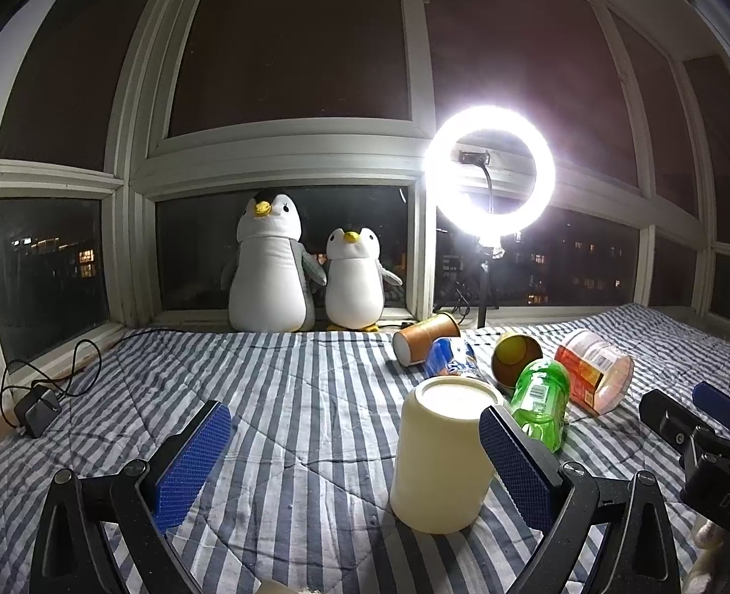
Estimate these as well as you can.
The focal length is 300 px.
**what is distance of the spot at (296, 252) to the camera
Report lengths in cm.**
57.3 cm

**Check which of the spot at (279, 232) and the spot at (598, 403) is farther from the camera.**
the spot at (279, 232)

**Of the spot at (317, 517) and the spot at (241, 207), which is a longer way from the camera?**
the spot at (241, 207)

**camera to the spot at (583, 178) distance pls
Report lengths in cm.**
63.1 cm

